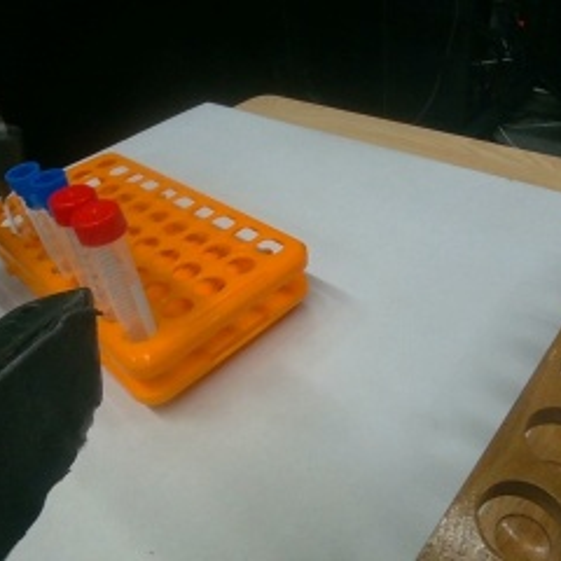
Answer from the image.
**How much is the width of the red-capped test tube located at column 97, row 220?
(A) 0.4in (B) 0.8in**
B

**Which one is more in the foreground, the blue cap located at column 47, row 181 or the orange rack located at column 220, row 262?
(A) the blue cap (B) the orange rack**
A

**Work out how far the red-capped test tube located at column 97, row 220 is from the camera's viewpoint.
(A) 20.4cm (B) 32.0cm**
A

